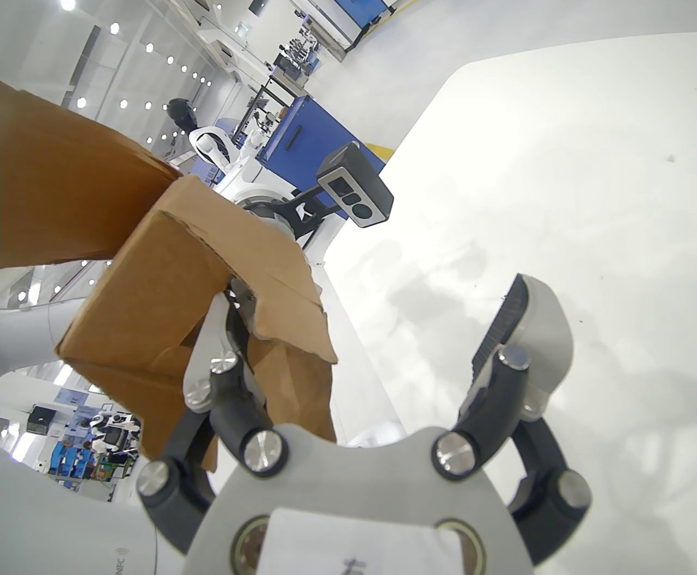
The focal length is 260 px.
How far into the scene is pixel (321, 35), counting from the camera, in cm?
467.5 centimetres
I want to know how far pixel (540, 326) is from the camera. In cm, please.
7.6 centimetres
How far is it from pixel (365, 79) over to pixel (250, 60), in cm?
306.5 centimetres
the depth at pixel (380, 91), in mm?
2966 millimetres
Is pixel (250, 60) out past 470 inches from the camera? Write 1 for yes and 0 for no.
0
